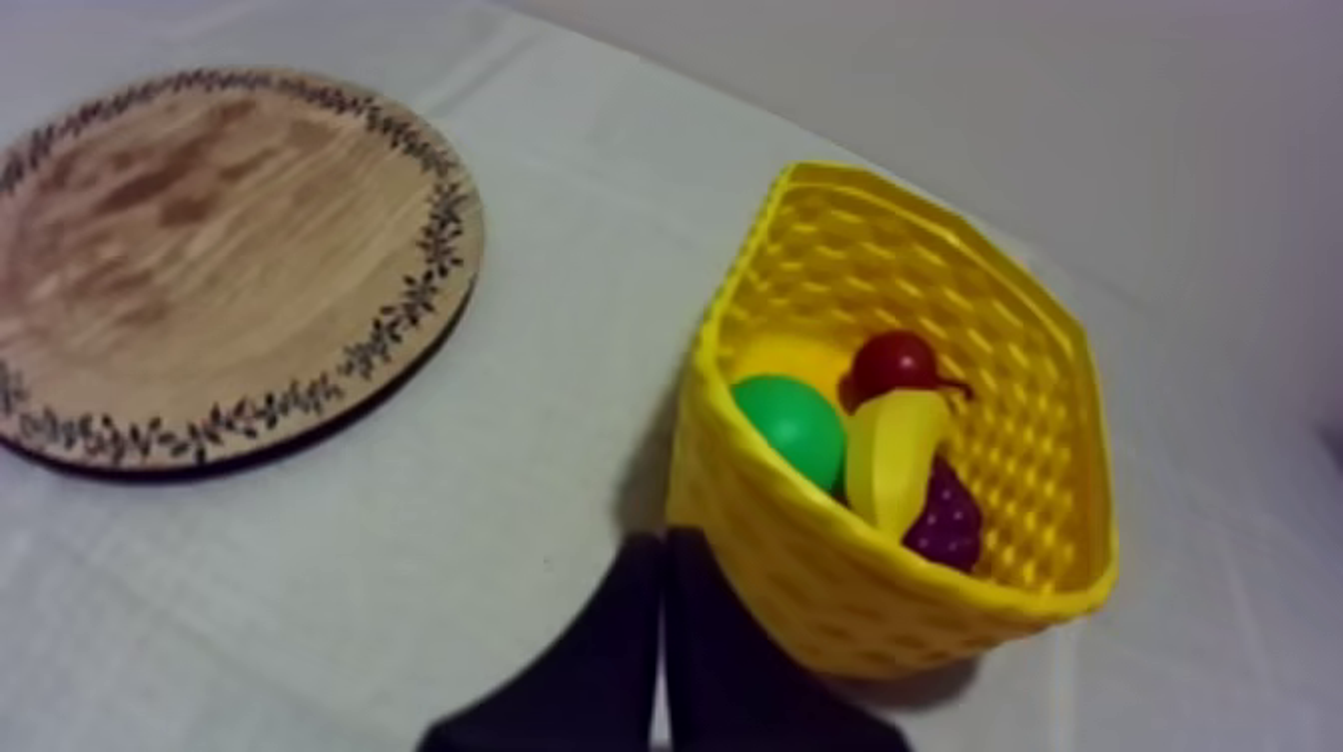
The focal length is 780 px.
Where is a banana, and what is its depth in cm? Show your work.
Pixel: (894, 457)
Endpoints: (847, 444), (929, 470)
Size in pixels = √((929 - 847)² + (470 - 444)²) = 86 px
Real size ≈ 3.5 cm
Distance from the camera = focal length × real size / size in pixels = 780 × 3.5 / 86 = 31.7 cm
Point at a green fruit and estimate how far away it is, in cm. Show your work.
Pixel: (794, 425)
Endpoints: (753, 377), (842, 466)
Size in pixels = √((842 - 753)² + (466 - 377)²) = 126 px
Real size ≈ 5.0 cm
Distance from the camera = focal length × real size / size in pixels = 780 × 5.0 / 126 = 31.0 cm
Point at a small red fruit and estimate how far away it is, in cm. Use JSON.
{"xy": [894, 361], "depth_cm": 37.0}
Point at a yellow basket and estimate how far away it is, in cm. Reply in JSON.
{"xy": [860, 589], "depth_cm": 22.3}
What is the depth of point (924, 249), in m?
0.38
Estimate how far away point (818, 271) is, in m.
0.39
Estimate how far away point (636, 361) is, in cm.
37.0
